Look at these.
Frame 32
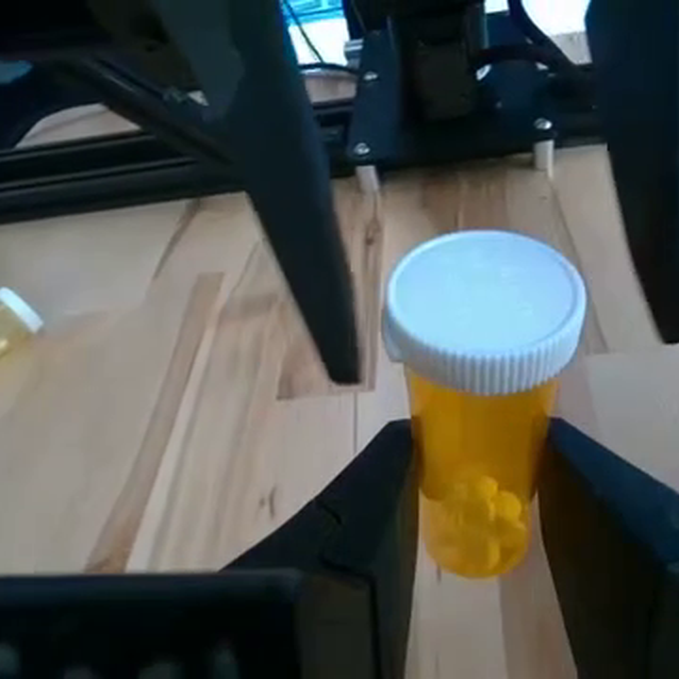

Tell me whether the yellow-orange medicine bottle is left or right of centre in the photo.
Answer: left
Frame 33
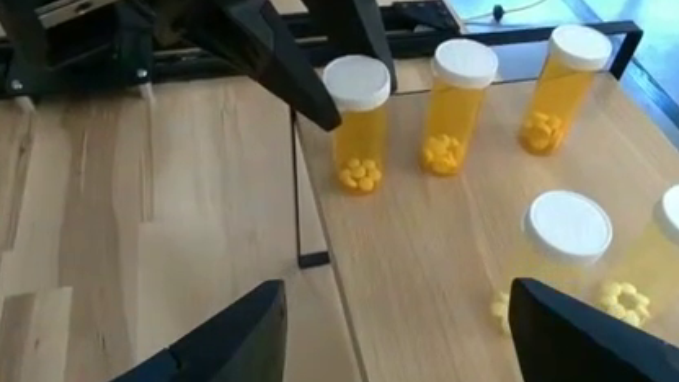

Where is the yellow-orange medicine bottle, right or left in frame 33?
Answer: right
